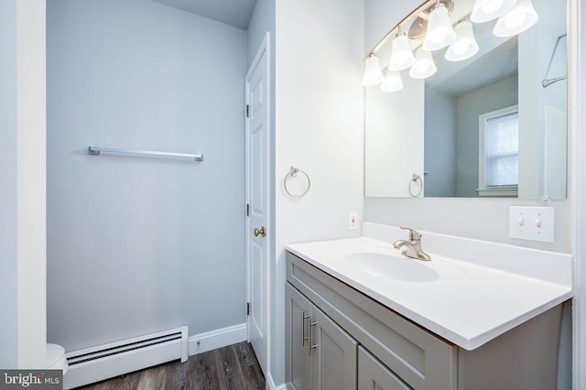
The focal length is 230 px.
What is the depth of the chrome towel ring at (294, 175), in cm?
123.3
